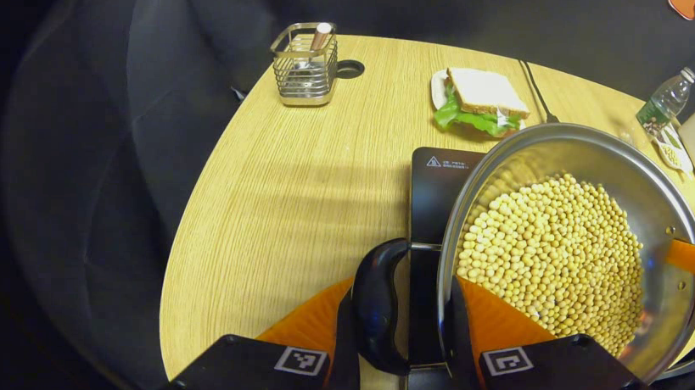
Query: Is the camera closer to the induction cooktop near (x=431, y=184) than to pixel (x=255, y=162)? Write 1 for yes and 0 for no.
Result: 1
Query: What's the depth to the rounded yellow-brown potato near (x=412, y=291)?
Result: I can't spot any rounded yellow-brown potato.
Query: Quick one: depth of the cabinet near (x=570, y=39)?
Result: I'd need a view that shows the cabinet, and this one doesn't.
